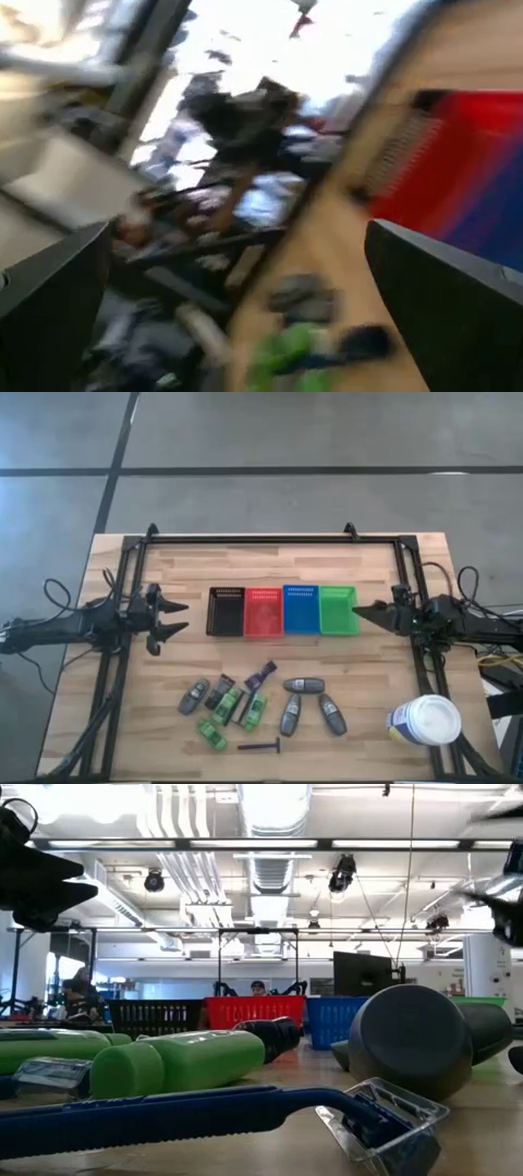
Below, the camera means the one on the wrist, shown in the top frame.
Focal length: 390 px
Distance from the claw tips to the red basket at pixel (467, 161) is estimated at 35.7 cm.
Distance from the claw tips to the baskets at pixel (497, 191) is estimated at 25.9 cm.
